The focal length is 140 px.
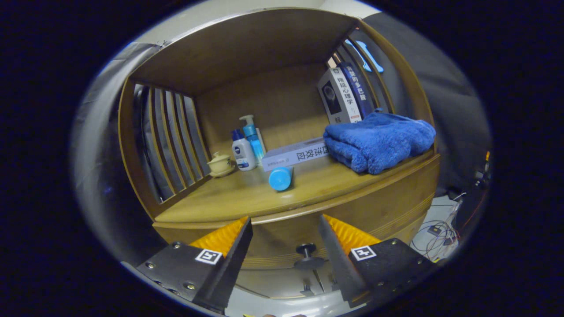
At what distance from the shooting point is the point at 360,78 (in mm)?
264

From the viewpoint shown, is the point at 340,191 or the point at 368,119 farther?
the point at 368,119

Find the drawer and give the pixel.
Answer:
(352, 219)

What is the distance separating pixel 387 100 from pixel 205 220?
41.3 centimetres

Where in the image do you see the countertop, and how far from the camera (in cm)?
(246,193), 22.0 cm

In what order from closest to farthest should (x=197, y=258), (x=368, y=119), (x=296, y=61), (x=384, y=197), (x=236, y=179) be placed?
(x=197, y=258) → (x=384, y=197) → (x=368, y=119) → (x=236, y=179) → (x=296, y=61)

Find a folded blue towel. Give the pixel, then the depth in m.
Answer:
(379, 141), 0.145 m

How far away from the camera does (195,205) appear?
218 millimetres

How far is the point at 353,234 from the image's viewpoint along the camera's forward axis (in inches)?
3.68

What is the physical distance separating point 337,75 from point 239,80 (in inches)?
13.62

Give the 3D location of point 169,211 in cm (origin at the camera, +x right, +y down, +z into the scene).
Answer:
(-23.3, 11.0, 20.2)

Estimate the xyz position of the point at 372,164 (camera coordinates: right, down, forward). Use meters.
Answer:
(0.101, 0.001, 0.148)

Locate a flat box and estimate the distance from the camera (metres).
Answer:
(294,153), 0.325 metres

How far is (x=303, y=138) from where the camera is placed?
48.0 centimetres

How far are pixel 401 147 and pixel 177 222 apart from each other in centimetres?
34.5

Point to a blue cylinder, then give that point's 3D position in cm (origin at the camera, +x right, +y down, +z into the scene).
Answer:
[281,178], at (-0.6, 2.2, 18.9)

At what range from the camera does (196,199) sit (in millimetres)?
250

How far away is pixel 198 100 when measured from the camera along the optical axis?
429mm

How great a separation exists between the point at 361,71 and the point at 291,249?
440mm

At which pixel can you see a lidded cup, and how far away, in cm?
(220, 163), 40.0 cm

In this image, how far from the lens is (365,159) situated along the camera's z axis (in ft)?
0.510

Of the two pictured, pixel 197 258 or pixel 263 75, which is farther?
pixel 263 75

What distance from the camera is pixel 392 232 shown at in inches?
6.09
